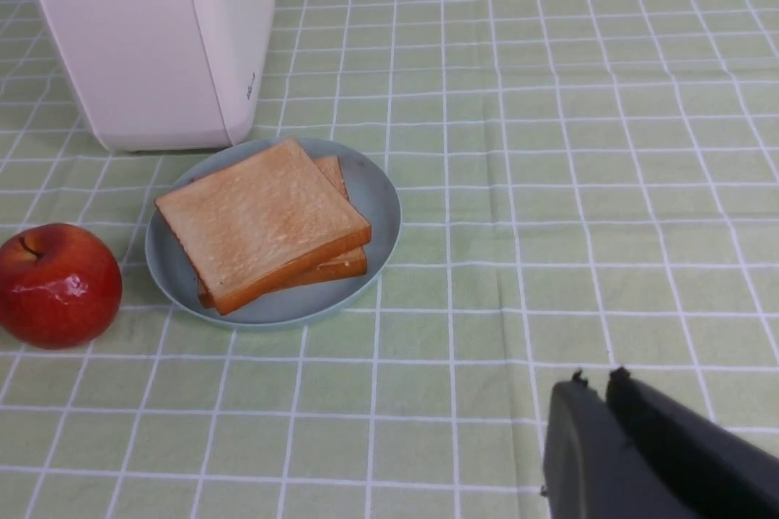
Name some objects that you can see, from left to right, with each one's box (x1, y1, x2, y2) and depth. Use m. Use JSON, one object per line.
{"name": "white box", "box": [38, 0, 275, 151], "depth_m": 0.481}
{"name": "gray plate", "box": [145, 138, 402, 329], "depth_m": 0.497}
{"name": "bread slice", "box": [155, 138, 371, 315], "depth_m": 0.451}
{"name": "bread slice", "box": [198, 156, 368, 308], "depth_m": 0.443}

